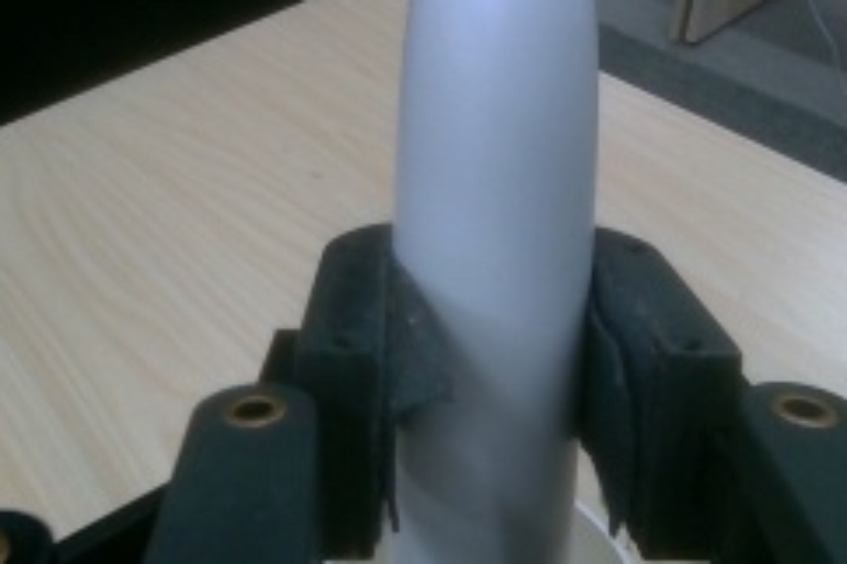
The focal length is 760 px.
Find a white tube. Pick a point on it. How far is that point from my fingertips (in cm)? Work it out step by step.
Where the fingertips would meet: pixel (471, 292), depth ≈ 11.2 cm
White tube: pixel (498, 110), depth ≈ 8.4 cm
Ahead = object depth - fingertip depth = 8.4 - 11.2 = -2.8 cm
Right of the fingertips ≈ 0.1 cm
Down from the fingertips ≈ -2.2 cm
Total distance = √(ahead² + right² + down²) = √((-2.8)² + 0.1² + (-2.2)²) = 3.6 cm
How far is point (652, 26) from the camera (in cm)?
193.6
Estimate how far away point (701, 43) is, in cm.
185.3
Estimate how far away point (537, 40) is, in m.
0.083
